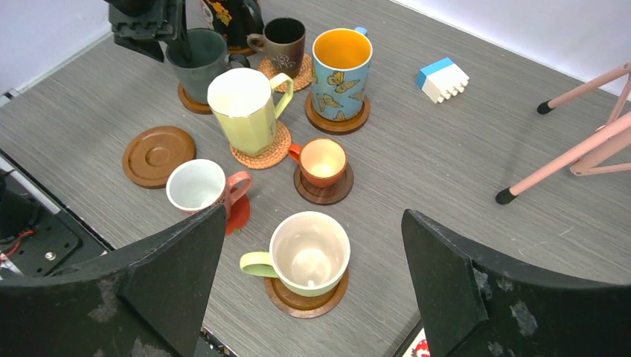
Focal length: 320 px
(1) Is the small orange cup beyond where the jaws end up after a 480 mm advance along their pointing direction?
Solution: No.
(2) Quick check: fingertips to the dark coaster at (321, 196), along the approach axis, how far (millimetres)? Tell me briefly.
Solution: 196 mm forward.
(3) Camera distance of the brown coaster at (300, 306) (millimetres)? Tell me briefly.
Solution: Approximately 396 mm.
(4) Looking at the gripper, is the brown coaster at (300, 306) off to its left or its right? Tell me briefly.
Solution: Should be left.
(5) The gripper needs to line up with the small orange cup; what side-to-side move does that take (millimetres)? Tell me briefly.
Solution: 7 mm to the right.
